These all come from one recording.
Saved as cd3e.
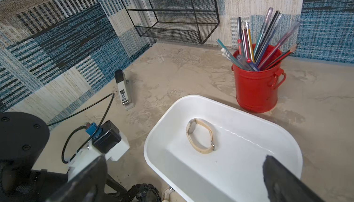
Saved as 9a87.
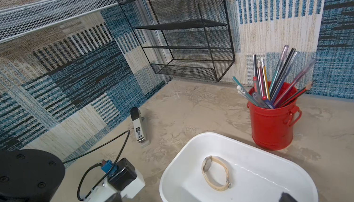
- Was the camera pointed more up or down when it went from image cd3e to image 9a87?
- up
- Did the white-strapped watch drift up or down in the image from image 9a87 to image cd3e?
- up
